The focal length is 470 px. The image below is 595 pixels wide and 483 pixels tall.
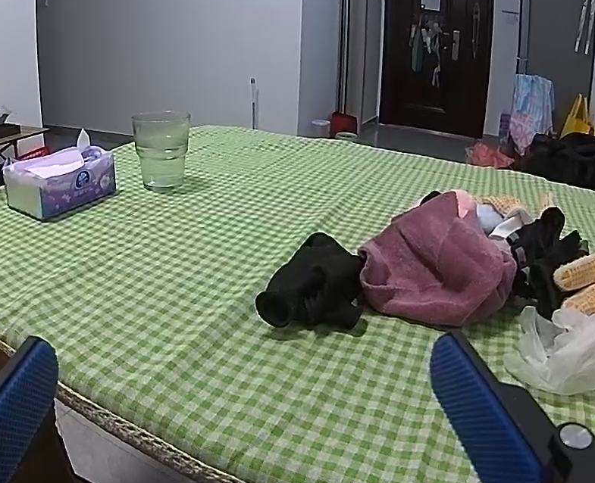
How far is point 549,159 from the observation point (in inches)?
75.98

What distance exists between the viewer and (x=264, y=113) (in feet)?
10.445

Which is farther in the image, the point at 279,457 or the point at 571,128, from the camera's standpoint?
the point at 571,128

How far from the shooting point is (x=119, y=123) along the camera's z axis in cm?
368.4

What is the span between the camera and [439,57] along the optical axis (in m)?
4.601

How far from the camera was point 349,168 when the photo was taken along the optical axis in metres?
0.807

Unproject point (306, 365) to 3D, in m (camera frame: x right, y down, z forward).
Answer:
(0.008, 0.093, 0.344)

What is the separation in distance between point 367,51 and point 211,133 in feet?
12.783

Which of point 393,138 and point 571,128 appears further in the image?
point 393,138

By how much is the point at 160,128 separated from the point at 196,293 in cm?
30.9

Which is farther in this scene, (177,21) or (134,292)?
(177,21)

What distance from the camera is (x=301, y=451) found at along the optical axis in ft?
0.868

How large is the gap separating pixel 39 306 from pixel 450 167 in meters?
0.750

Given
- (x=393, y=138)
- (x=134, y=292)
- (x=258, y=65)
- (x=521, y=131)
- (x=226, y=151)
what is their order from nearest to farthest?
(x=134, y=292), (x=226, y=151), (x=521, y=131), (x=258, y=65), (x=393, y=138)

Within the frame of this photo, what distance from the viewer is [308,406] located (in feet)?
0.991

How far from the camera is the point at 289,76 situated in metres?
3.019

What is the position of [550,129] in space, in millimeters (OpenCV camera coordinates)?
(1618, -664, 2574)

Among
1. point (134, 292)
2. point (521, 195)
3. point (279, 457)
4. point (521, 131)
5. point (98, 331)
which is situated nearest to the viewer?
point (279, 457)

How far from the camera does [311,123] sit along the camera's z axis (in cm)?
335.2

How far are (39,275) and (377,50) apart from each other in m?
4.894

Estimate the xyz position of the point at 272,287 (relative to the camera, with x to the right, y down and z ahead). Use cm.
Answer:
(-2.0, 3.8, 38.1)

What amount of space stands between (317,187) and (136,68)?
3288 millimetres

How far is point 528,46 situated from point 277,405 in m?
3.303
